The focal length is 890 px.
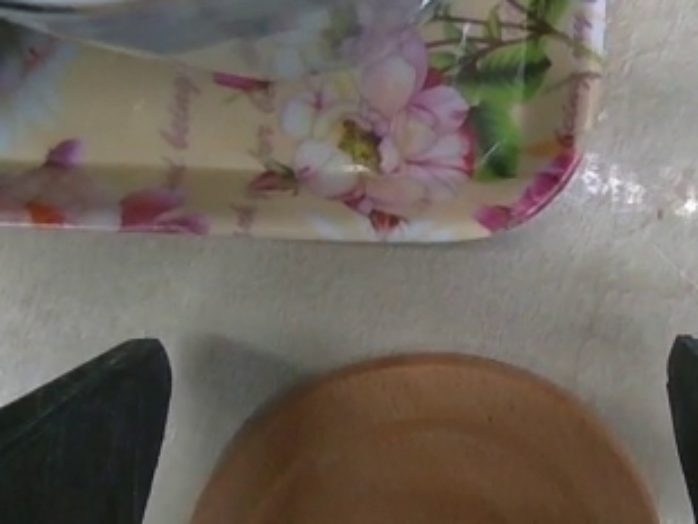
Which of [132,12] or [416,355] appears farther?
[416,355]

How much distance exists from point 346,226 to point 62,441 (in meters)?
0.057

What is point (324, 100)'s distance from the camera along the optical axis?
157mm

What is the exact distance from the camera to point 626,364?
161 mm

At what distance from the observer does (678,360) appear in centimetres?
14.2

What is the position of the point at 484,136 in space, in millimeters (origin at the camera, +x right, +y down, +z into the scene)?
(24, -22, 157)

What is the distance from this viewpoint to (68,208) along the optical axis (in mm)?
149

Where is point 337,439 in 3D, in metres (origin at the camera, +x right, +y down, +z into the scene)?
(-0.002, 0.032, 0.162)

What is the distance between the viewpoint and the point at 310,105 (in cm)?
15.7

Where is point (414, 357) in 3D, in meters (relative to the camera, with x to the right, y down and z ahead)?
(0.012, 0.017, 0.162)

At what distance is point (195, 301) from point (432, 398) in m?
0.047

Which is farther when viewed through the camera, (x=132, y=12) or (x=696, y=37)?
(x=696, y=37)

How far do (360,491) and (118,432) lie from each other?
52 millimetres

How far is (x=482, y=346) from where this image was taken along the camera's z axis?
163 mm

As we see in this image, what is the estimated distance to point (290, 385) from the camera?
6.52 inches

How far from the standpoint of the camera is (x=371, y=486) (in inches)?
6.40

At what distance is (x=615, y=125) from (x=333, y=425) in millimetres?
75

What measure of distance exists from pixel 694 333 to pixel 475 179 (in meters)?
0.050

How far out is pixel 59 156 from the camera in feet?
0.528

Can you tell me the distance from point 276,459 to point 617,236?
0.074 m

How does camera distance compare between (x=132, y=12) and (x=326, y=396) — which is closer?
(x=132, y=12)
